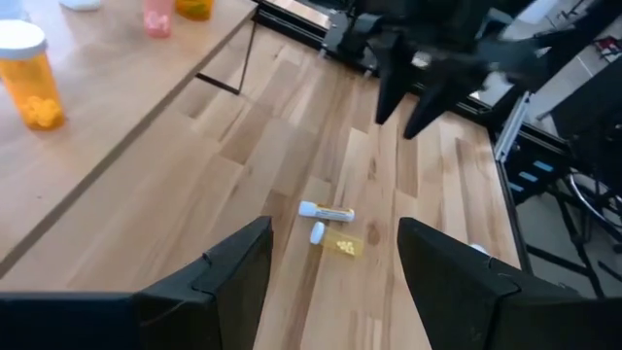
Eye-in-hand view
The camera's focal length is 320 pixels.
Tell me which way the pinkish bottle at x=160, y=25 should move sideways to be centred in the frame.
right
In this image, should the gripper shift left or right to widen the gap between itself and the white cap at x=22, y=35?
right
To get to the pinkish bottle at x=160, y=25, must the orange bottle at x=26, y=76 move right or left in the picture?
right
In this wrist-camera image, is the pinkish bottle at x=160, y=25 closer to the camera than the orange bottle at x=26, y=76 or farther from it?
farther
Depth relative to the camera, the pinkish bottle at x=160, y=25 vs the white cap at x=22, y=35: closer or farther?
farther
